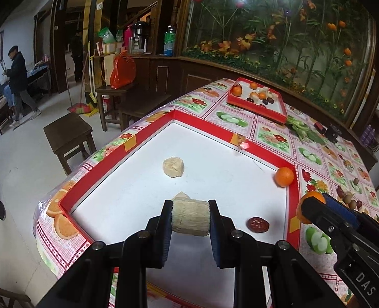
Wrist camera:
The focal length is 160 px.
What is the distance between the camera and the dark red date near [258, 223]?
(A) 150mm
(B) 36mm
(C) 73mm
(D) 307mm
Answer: A
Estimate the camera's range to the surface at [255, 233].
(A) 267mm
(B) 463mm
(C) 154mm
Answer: C
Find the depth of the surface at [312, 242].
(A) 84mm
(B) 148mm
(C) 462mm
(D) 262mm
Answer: B
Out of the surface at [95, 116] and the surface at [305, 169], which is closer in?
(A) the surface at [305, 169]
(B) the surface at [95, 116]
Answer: A
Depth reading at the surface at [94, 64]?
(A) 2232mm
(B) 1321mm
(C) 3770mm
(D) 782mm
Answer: B
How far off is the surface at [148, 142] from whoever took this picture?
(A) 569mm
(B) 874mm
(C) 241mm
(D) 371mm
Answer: C
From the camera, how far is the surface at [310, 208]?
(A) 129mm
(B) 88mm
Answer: B
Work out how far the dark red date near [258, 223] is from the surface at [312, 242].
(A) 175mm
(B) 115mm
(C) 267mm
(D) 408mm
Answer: B
